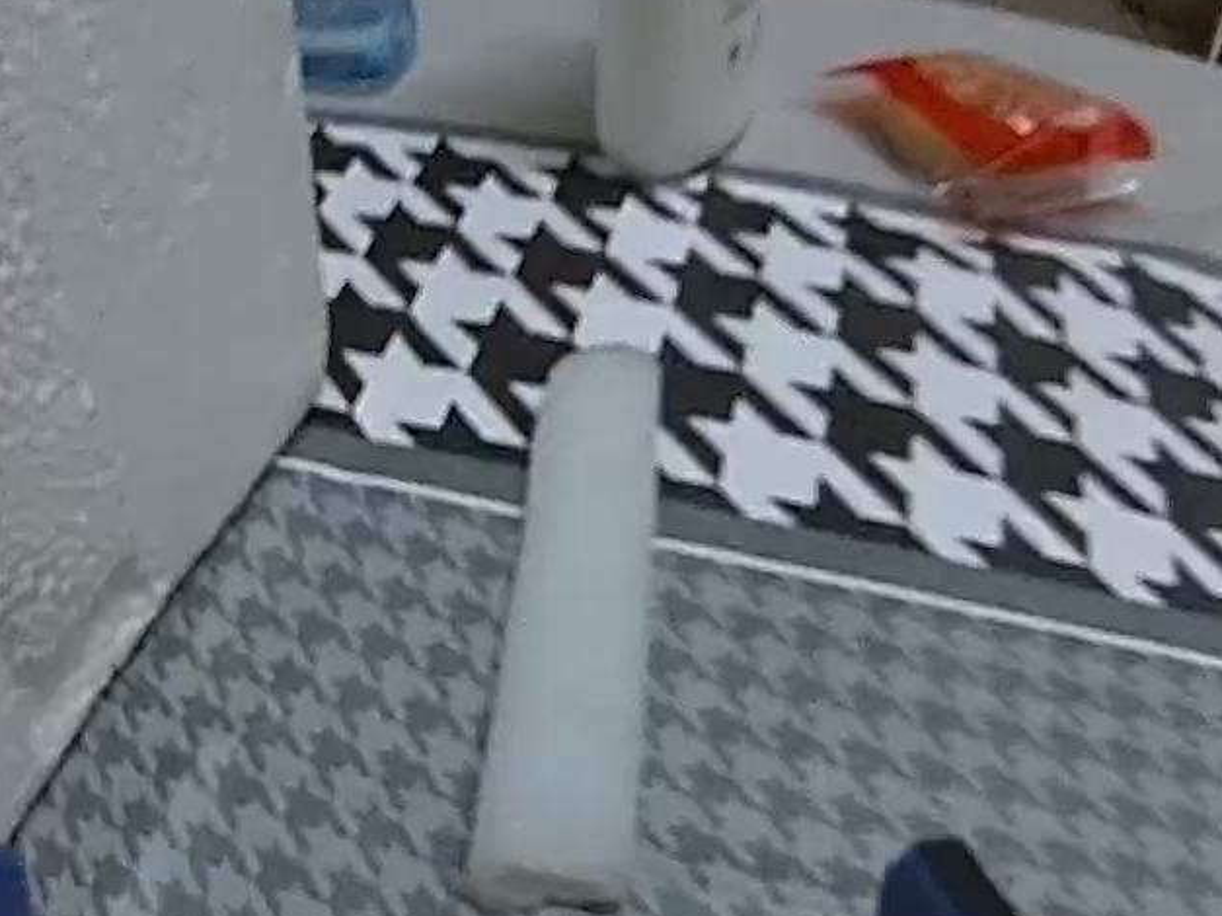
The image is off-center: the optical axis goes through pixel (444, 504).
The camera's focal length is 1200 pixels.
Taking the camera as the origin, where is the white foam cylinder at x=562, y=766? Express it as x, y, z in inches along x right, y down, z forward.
(0.6, 1.3, 6.4)
